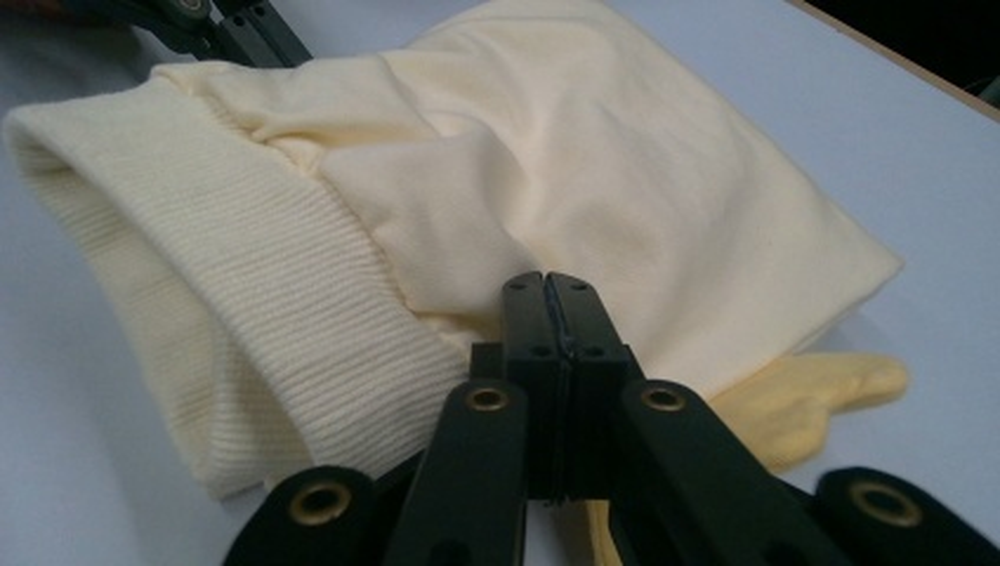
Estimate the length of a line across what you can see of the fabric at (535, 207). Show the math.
Real size ≈ 17.9 cm
Endpoints: (116, 306), (778, 150)
Size in the image = √((778 − 116)² + (306 − 150)²) = 680 px
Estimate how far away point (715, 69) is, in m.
0.286
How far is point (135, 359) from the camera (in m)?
0.124
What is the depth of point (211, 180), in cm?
8.7
